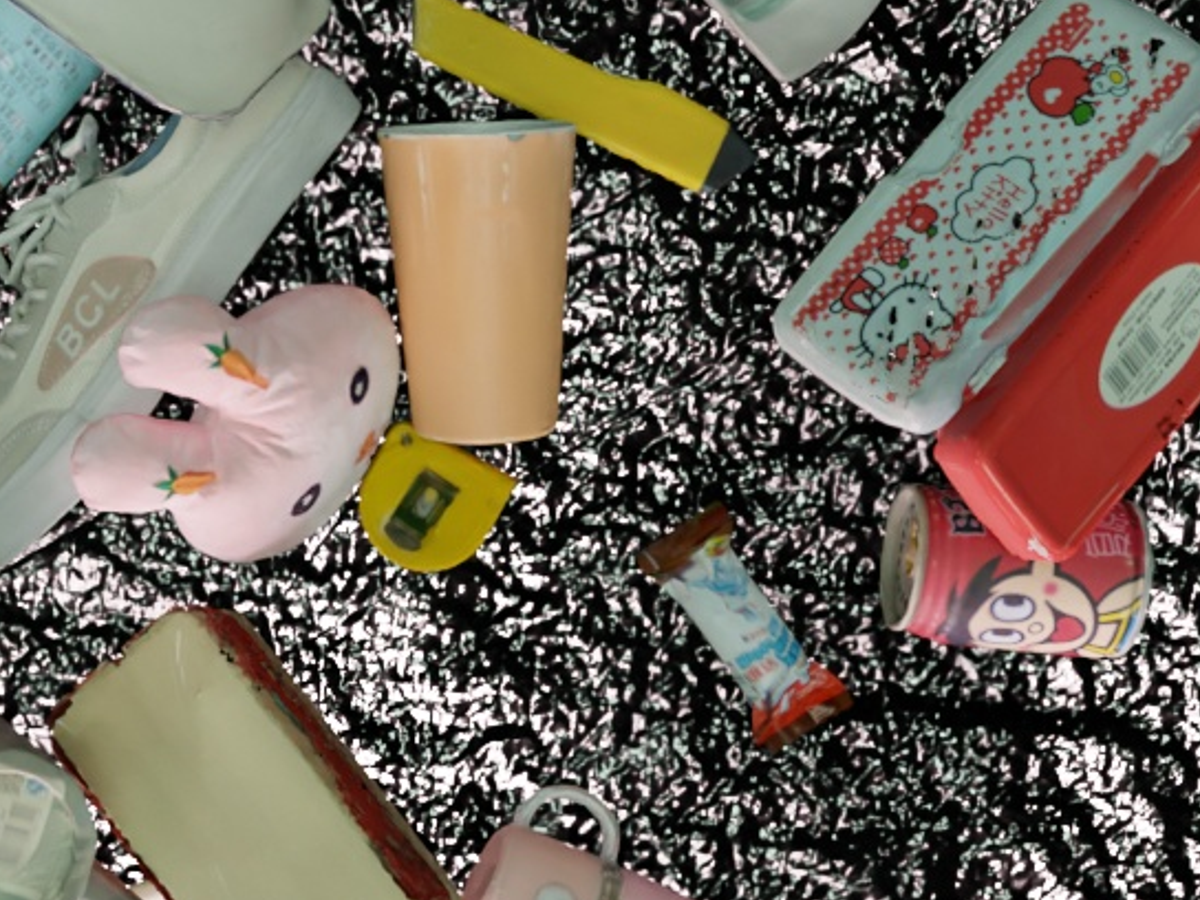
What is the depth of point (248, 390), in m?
0.749
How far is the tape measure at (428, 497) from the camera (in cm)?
83.9
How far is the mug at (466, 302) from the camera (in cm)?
80.5
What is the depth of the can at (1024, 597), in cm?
82.5
